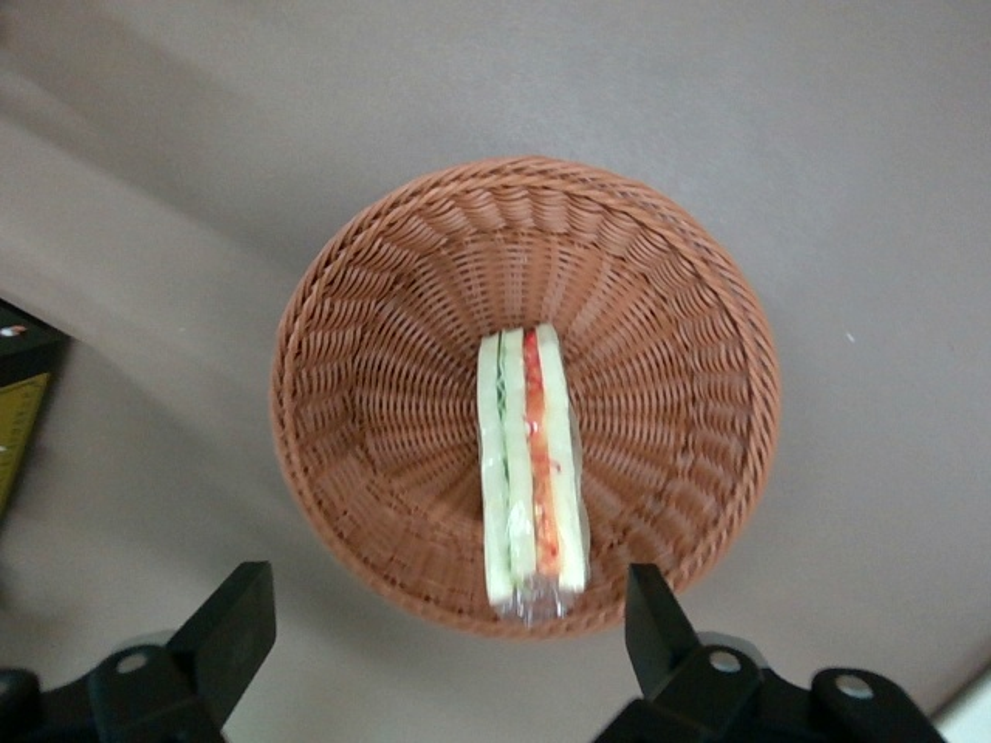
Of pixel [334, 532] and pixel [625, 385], pixel [625, 385] is lower.
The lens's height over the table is 379 mm.
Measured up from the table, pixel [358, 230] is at 52 mm.
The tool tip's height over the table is 237 mm.
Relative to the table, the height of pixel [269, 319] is 0 mm.
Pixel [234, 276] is 0 mm above the table.
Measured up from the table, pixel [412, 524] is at 18 mm.
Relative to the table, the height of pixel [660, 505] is 21 mm.
